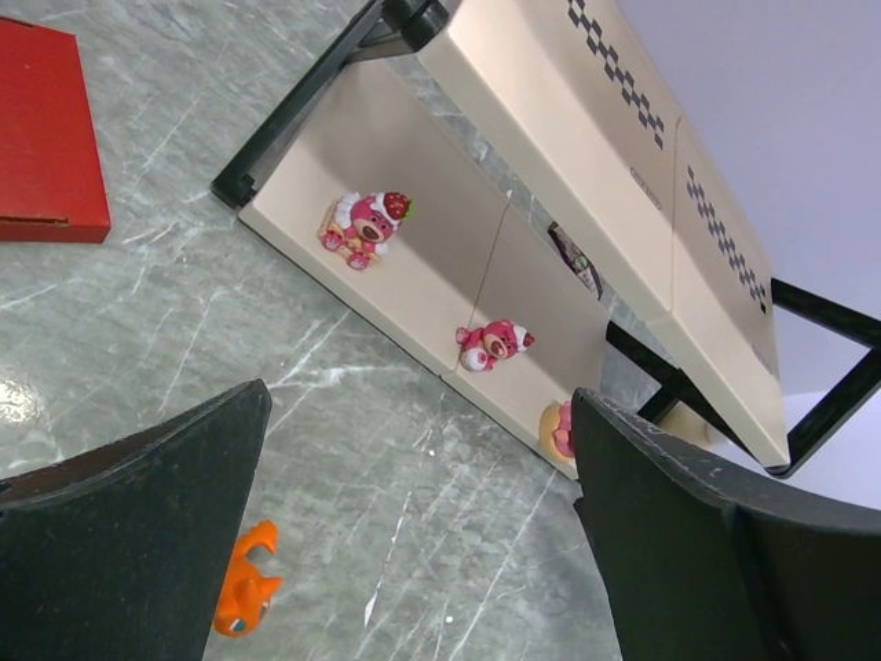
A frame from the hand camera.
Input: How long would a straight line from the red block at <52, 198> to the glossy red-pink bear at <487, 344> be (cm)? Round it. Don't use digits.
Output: thirty-four centimetres
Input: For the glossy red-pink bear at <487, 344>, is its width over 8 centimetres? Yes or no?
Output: no
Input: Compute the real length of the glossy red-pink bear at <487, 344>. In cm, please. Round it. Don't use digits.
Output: six centimetres
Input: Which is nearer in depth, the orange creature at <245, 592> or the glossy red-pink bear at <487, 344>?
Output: the orange creature
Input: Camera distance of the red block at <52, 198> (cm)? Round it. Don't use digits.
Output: thirty-one centimetres
